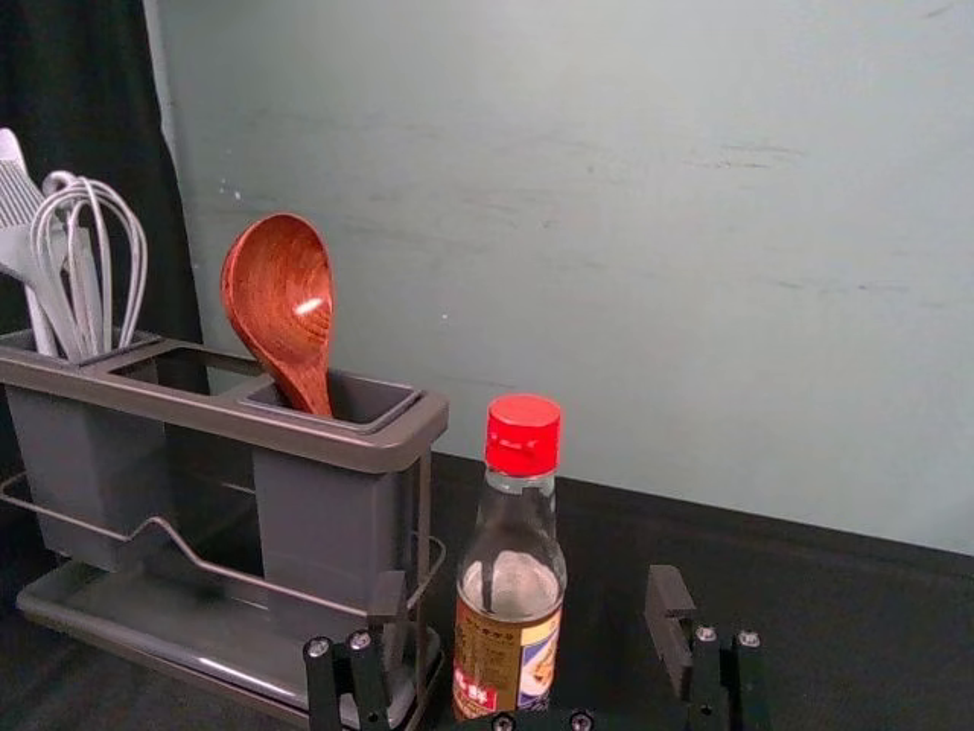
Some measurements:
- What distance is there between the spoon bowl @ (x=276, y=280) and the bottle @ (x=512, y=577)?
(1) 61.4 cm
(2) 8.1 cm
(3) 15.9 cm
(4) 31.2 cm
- 3
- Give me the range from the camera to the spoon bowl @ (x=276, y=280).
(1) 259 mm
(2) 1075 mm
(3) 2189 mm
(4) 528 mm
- 1
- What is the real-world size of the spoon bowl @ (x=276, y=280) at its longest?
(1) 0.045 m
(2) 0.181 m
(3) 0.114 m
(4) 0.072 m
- 4
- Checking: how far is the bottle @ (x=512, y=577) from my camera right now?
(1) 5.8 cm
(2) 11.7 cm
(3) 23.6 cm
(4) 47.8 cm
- 3
